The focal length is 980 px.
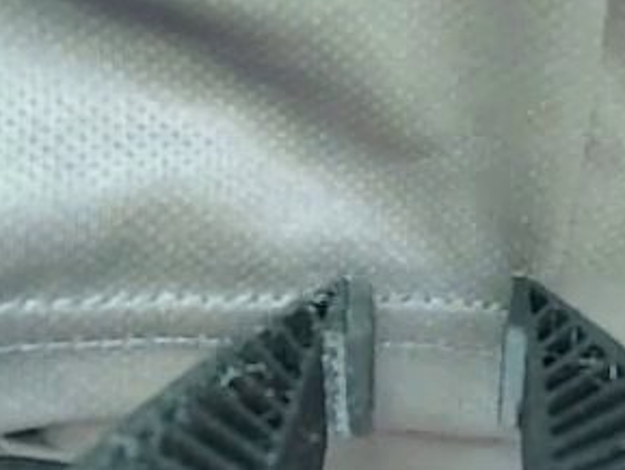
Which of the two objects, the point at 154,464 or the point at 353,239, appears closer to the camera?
the point at 154,464

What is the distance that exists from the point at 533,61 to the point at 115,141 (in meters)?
0.06

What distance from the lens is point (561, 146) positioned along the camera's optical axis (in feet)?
0.41

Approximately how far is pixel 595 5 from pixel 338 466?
2.90 inches

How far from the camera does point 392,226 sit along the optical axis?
5.19 inches

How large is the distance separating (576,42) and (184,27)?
0.164ft

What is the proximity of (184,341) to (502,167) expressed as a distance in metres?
0.05

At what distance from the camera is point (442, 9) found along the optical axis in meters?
0.12

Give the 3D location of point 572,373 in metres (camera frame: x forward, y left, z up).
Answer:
(0.112, -0.030, -0.016)

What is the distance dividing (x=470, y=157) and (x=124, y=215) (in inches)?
1.80

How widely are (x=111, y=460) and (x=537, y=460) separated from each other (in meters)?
0.04

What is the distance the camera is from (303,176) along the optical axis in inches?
5.14

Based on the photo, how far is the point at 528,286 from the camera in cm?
12.7

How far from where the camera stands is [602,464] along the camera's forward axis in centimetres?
9.9

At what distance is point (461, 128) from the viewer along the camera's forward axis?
0.13 m

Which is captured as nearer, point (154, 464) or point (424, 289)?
point (154, 464)

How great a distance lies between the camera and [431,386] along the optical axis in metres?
0.14

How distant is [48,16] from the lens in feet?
0.42

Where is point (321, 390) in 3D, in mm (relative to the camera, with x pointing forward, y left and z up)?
(124, -1, -19)

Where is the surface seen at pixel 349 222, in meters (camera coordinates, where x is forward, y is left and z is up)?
(0.131, -0.005, 0.002)
